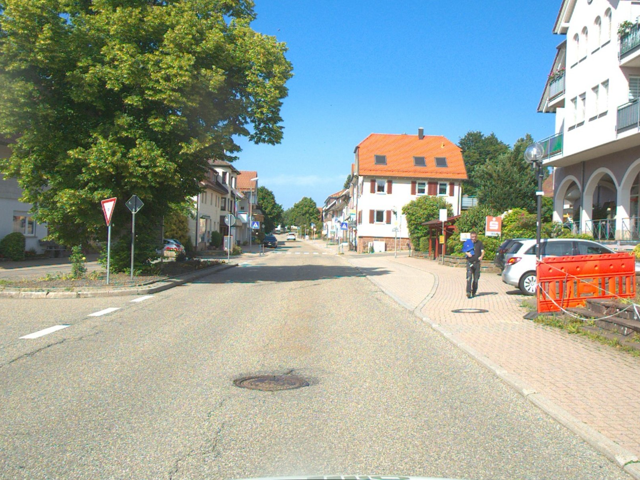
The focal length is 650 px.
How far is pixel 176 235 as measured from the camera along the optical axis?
184ft

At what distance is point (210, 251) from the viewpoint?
63.0 metres

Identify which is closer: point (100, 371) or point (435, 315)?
point (100, 371)

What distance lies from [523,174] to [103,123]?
86.8ft

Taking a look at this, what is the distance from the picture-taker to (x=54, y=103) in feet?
64.5

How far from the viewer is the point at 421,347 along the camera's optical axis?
9481 mm

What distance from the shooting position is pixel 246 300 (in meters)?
17.1

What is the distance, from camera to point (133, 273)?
2076 cm

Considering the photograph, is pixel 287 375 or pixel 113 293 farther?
pixel 113 293

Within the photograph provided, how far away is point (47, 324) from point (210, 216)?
51.4 meters

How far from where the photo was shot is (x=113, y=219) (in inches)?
724

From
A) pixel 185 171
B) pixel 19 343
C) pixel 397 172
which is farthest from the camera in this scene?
pixel 397 172

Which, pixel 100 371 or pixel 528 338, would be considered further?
pixel 528 338

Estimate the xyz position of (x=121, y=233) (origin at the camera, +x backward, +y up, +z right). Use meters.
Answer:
(-22.05, 0.23, -6.75)

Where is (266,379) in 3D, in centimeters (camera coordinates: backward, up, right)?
(-731, -150, -60)

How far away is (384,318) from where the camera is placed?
42.8 ft

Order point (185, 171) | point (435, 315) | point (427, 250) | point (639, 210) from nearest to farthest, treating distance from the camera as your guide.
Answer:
point (435, 315) → point (185, 171) → point (639, 210) → point (427, 250)

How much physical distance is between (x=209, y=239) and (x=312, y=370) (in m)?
56.1

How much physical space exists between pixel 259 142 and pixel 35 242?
17.5 metres

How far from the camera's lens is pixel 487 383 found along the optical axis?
7012mm

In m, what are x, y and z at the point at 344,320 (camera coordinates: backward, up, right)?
(-12.75, -1.51, 0.48)

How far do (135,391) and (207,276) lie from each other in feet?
63.8

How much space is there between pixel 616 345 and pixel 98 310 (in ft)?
35.0
